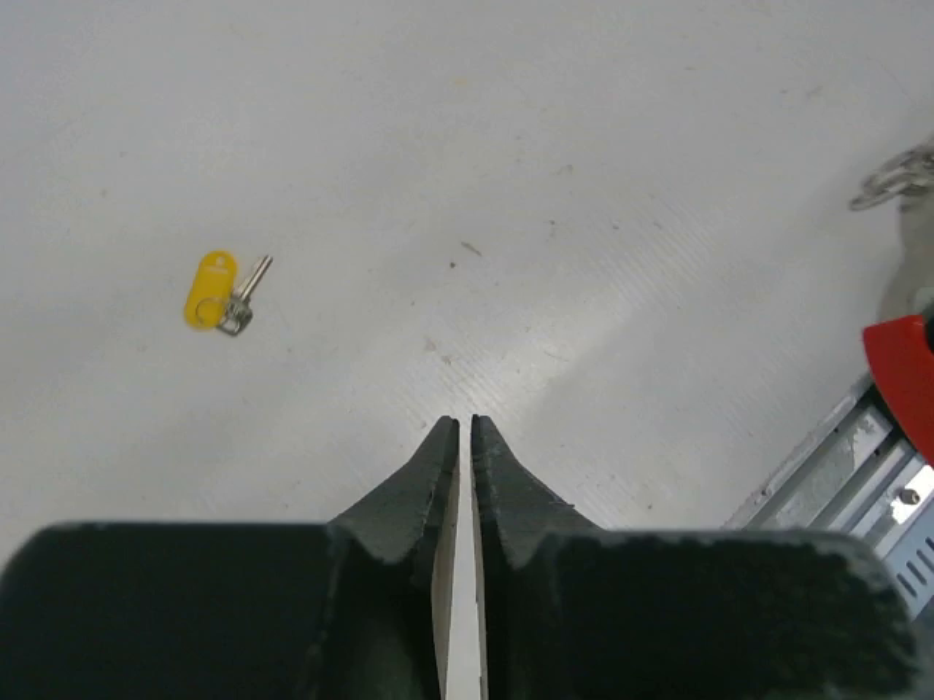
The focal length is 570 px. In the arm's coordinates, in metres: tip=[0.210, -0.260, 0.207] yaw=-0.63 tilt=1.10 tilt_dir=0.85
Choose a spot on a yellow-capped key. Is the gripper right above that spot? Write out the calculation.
Yellow-capped key: pixel (215, 276)
Spot straight below the gripper: (416, 456)
Error right in the image: about -0.121 m
Error up in the image: about 0.102 m
Image right, in the arm's axes = (cos(yaw), sin(yaw)) = (cos(-0.63), sin(-0.63)) = (0.808, -0.589)
Image up, in the arm's axes = (-sin(yaw), cos(yaw)) = (0.589, 0.808)
Move = error right * image right + error up * image up = -0.121 * (0.808, -0.589) + 0.102 * (0.589, 0.808) = (-0.038, 0.154) m
Target = tip + move = (0.210, -0.260) + (-0.038, 0.154) = (0.172, -0.106) m
Distance to move = sqrt((-0.038)^2 + 0.154^2) = 0.159 m
Lined up (within 0.02 m)? 0.159 >= 0.02, so no
